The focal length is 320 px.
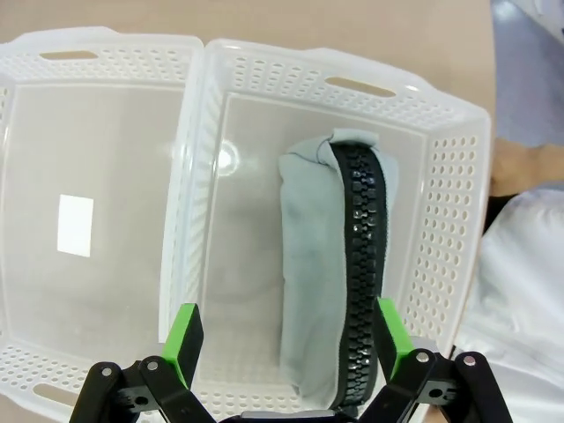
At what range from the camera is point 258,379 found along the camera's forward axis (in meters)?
0.274

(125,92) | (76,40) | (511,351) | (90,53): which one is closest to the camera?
(76,40)

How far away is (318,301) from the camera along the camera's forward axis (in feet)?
0.745

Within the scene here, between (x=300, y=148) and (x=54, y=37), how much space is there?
0.655ft

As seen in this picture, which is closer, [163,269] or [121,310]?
[163,269]

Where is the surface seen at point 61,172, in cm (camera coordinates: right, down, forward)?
(-19.1, -3.9, 22.9)

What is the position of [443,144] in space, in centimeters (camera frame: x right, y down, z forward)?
(14.0, -6.4, 24.9)

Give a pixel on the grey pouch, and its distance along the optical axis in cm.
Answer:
(330, 273), 21.4 cm

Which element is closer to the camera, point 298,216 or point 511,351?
point 298,216

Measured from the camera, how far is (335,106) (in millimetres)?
255

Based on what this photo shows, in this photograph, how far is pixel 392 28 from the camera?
0.262 m

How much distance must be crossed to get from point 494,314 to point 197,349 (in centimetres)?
36.5

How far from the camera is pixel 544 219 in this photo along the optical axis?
29.9 centimetres

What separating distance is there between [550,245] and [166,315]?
15.57 inches

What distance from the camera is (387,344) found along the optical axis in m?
0.111

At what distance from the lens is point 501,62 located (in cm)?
129.8

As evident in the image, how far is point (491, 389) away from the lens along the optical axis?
7.3 cm

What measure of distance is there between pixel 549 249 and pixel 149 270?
0.421 m
